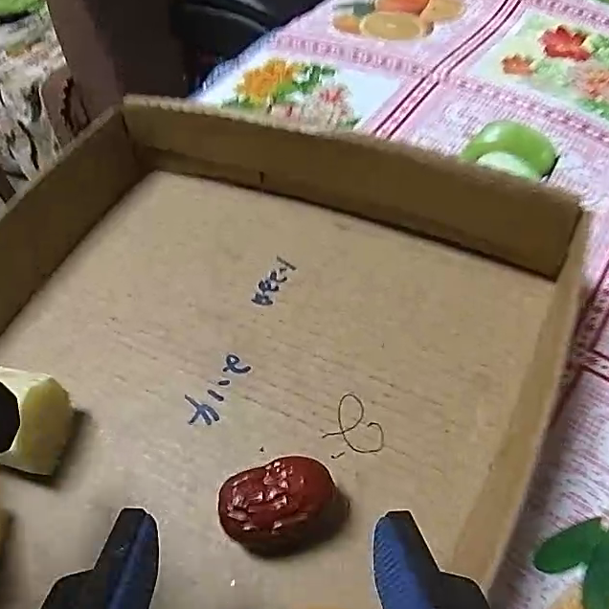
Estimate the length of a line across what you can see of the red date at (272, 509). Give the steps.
Physical size: about 3.3 cm
Edges: (222, 528), (337, 487)
Apparent size = sqrt((337 - 222)^2 + (528 - 487)^2) = 122 px
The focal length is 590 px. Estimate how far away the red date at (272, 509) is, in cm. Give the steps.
Depth = focal length * physical size / apparent size = 590 * 3.3 / 122 = 16.0 cm
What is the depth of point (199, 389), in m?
0.196
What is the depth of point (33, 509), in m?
0.183
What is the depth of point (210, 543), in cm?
16.6
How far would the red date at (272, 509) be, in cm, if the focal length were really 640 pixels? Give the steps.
Depth = focal length * physical size / apparent size = 640 * 3.3 / 122 = 17.3 cm
